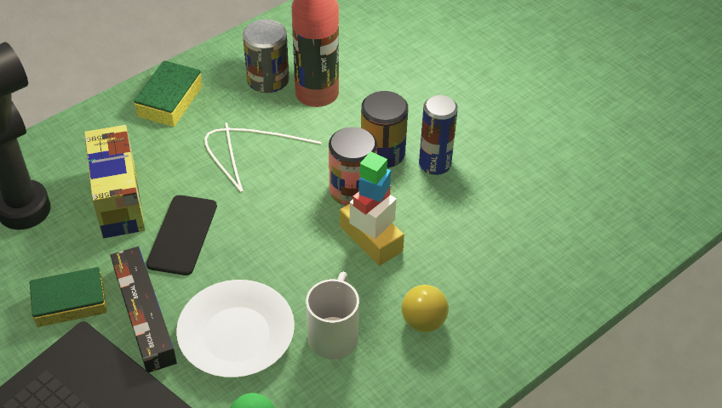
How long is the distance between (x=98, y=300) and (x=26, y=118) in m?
1.57

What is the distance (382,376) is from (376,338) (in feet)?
0.21

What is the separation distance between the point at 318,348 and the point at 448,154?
15.82 inches

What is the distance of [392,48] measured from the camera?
1880 millimetres

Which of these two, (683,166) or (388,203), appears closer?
(388,203)

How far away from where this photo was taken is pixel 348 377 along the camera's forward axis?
1424mm

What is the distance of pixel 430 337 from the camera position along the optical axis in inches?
57.87

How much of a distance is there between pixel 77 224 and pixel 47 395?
0.31 meters

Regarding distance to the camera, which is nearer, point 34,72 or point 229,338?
point 229,338

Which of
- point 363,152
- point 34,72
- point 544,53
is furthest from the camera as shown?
point 34,72

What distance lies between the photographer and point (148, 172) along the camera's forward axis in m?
1.67

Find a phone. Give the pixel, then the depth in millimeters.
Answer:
[181, 235], 1576 millimeters

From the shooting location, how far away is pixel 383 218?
4.974 feet

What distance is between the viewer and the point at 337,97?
179.4 centimetres

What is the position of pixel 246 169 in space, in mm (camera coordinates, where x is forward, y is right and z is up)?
(1678, -186, 56)

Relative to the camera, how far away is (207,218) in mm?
1598

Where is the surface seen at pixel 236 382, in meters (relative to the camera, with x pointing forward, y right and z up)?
(1.417, -0.171, -0.244)

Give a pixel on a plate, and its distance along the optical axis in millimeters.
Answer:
(235,328), 1470 millimeters

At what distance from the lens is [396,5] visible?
196.3 cm
